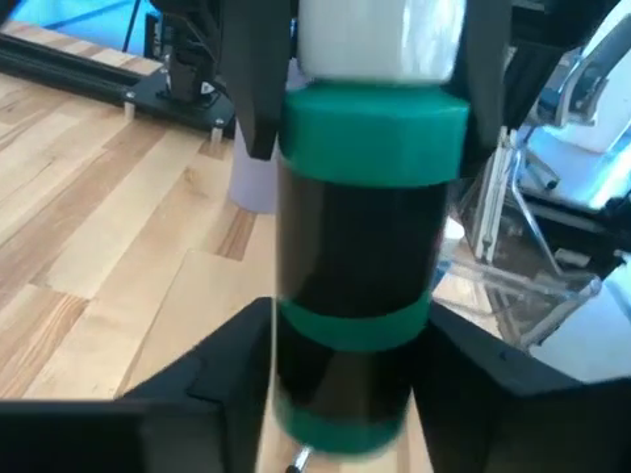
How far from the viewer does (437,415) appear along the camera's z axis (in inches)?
3.13

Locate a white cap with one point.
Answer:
(377, 33)

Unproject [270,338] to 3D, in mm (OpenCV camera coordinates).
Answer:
(-9, 21, 87)

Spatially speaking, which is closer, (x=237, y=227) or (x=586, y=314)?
(x=237, y=227)

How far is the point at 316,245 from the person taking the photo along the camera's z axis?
0.256 ft

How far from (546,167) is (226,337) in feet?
11.86

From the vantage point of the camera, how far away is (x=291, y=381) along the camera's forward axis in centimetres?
9.1

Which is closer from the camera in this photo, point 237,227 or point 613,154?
point 237,227

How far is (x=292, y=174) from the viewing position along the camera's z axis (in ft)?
0.25

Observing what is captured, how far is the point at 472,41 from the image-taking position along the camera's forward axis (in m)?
0.08

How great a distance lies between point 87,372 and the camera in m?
0.24

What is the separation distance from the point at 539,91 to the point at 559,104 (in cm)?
286.5

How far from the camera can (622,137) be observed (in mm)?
3887

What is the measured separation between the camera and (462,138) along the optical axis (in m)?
0.07

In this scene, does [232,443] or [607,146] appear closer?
[232,443]

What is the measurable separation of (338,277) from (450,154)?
0.094 ft

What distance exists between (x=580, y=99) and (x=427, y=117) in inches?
135.70

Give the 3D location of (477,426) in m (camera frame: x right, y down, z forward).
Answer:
(0.025, 0.029, 0.066)
